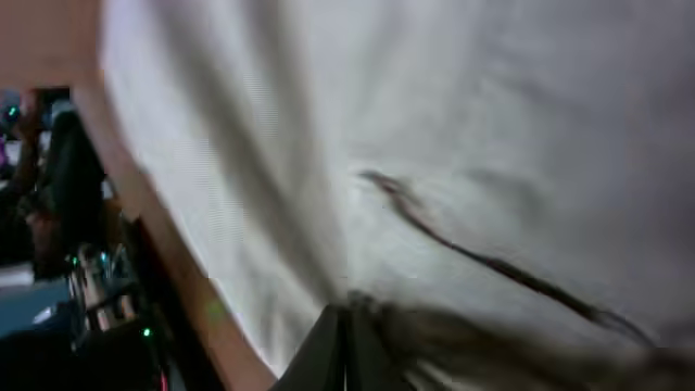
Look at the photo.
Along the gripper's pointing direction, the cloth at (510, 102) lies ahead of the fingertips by 2 centimetres.
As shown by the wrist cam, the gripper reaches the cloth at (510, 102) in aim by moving up.
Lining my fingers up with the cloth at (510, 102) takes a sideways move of 4 centimetres right.
